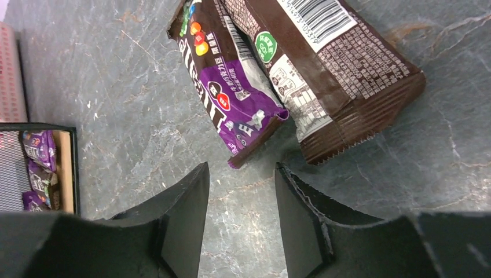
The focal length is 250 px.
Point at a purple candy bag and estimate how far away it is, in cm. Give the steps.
Pixel: (38, 141)
Opposite edges: (39, 132), (39, 164)
Span in the image = 164 − 132 = 32 px
True span ≈ 4.8 cm
Distance = focal length × true span / span in the image = 250 × 4.8 / 32 = 37.5 cm
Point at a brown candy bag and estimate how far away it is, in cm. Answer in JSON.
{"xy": [347, 82], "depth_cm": 11.3}
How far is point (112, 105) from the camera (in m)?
0.290
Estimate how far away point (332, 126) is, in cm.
12.1
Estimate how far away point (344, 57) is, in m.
0.113
